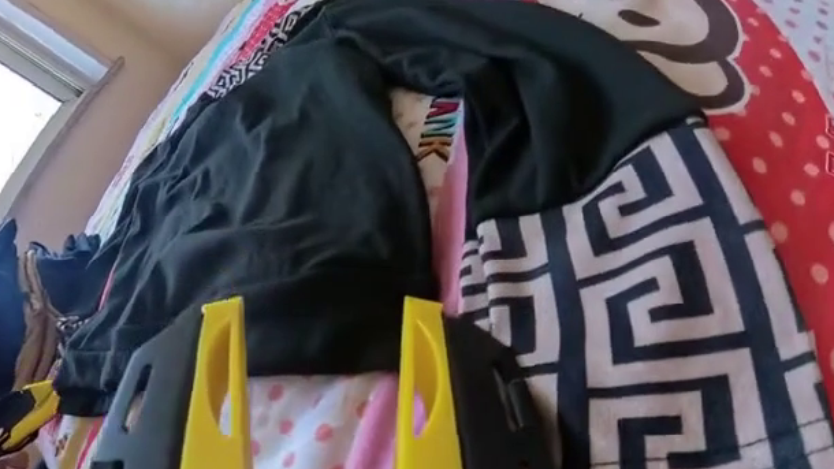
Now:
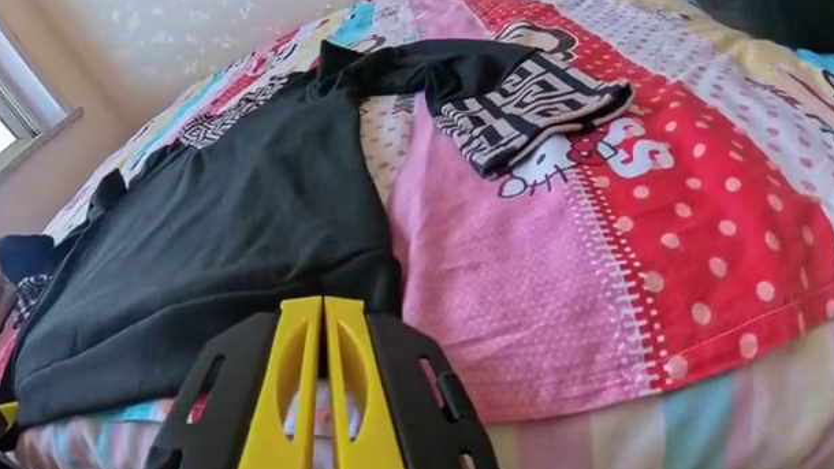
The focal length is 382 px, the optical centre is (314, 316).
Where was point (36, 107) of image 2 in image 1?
[74, 67]
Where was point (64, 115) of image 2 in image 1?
[105, 69]
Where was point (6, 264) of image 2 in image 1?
[48, 291]
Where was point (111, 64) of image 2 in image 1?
[142, 4]
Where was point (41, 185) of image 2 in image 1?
[95, 147]
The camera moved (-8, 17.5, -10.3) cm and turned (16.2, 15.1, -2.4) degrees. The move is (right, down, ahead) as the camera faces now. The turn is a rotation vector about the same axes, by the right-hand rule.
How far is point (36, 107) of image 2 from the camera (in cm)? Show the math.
Same point in image 1: (74, 67)
Lens distortion: too large to triangulate
Depth by eye ≈ 137.5 cm
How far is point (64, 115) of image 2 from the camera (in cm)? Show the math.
Same point in image 1: (105, 69)
Lens distortion: too large to triangulate
Depth by eye ≈ 141.3 cm
